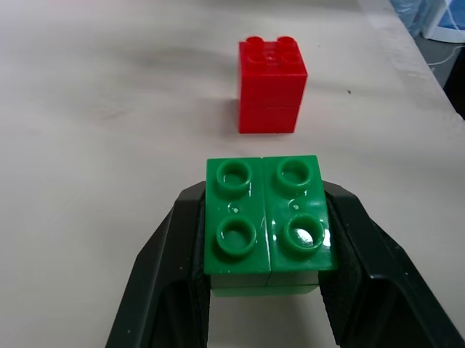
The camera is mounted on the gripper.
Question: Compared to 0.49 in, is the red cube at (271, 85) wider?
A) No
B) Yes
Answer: B) Yes

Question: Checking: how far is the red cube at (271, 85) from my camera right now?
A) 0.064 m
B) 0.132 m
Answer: B) 0.132 m

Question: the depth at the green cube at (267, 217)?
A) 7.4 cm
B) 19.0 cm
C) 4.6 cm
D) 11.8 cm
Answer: A) 7.4 cm

